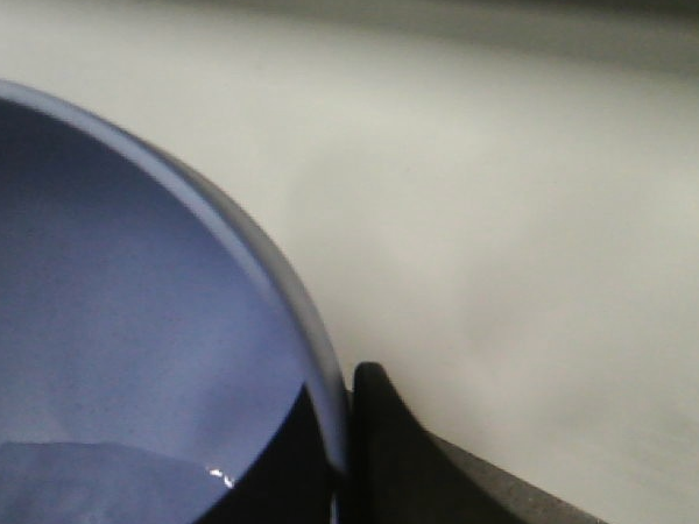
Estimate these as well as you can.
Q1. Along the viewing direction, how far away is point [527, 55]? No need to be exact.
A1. 0.26 m

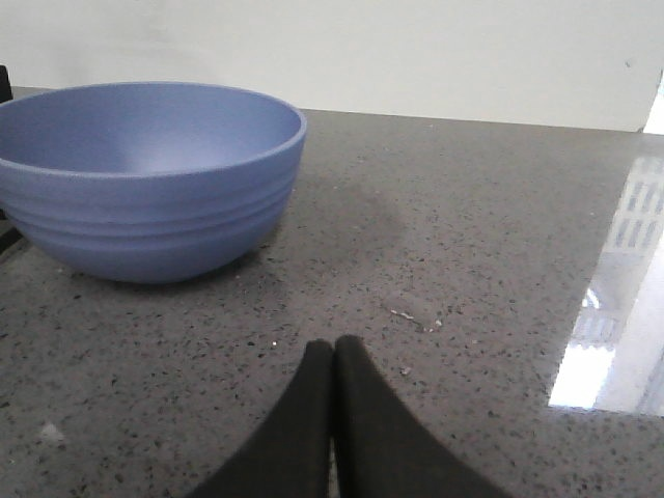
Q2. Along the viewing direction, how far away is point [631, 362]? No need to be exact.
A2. 0.22 m

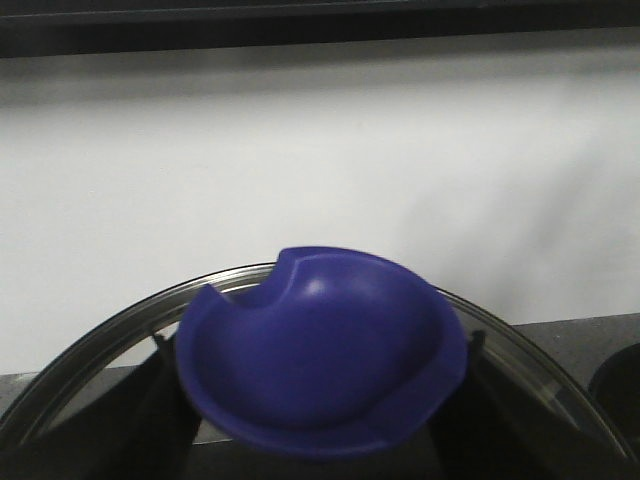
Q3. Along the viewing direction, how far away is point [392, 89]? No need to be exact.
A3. 0.39 m

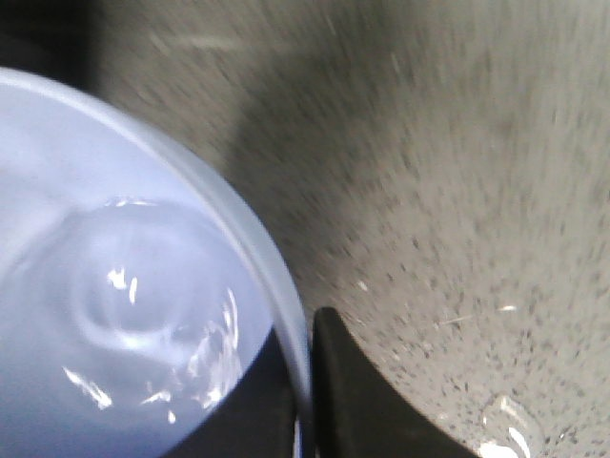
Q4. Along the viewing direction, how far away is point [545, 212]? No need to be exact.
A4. 0.19 m

